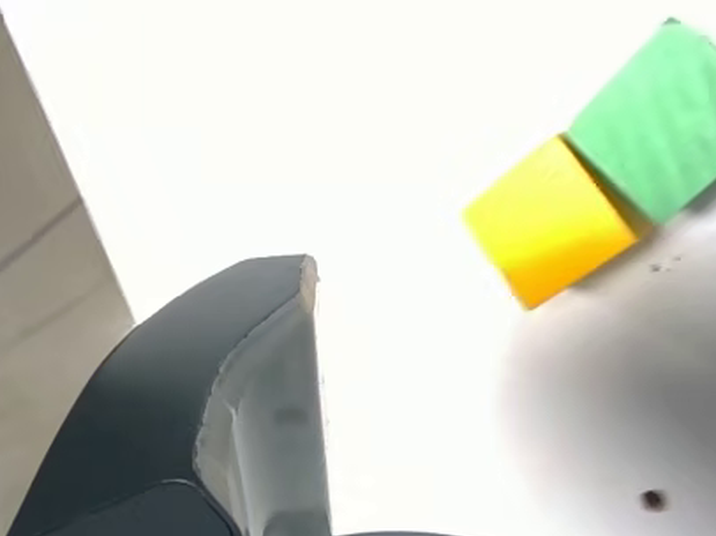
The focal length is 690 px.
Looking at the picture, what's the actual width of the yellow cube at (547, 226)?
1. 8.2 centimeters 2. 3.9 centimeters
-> 2
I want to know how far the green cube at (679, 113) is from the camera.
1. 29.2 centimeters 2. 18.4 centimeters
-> 2
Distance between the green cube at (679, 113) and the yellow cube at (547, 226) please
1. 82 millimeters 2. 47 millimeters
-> 2
